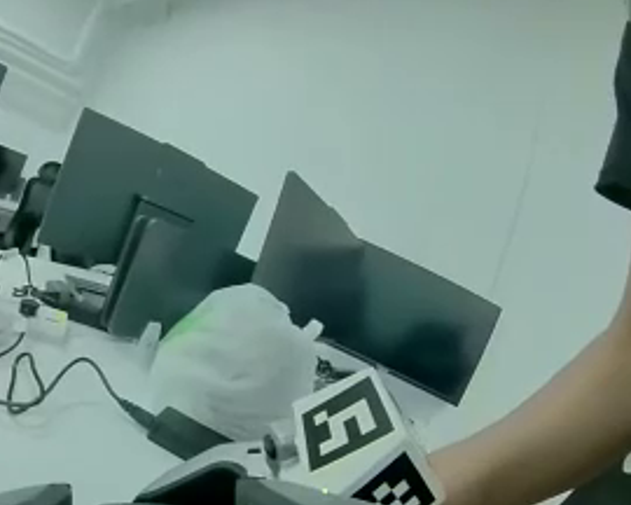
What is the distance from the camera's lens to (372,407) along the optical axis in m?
0.198

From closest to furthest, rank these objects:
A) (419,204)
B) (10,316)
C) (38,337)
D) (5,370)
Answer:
1. (5,370)
2. (10,316)
3. (38,337)
4. (419,204)

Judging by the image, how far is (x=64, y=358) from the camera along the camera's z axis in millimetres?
408

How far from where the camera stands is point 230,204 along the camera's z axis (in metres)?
0.980

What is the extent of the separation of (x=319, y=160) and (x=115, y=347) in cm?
145.2

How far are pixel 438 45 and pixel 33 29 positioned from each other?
294.3 centimetres

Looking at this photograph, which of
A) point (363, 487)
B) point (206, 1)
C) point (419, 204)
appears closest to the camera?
point (363, 487)

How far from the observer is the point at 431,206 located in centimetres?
155.6

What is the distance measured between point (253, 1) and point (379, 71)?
1.224 m

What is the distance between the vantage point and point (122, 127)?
0.708 m

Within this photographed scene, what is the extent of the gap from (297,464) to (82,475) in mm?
208

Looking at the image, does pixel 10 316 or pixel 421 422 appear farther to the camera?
pixel 421 422

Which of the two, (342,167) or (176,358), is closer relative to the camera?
(176,358)

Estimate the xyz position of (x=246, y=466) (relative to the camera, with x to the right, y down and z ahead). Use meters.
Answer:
(-0.039, 0.153, 0.225)

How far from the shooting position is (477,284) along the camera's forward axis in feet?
4.633

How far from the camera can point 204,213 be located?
3.009 feet

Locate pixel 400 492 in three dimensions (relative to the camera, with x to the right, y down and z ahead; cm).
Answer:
(5.4, 12.1, 17.3)

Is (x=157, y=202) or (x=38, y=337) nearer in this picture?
(x=38, y=337)

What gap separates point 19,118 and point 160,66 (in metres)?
1.556

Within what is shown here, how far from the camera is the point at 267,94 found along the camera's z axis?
6.706 ft

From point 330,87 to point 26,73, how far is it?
9.412 feet

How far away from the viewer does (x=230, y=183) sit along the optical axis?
0.967m

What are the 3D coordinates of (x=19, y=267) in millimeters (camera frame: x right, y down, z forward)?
(-741, 15, 689)
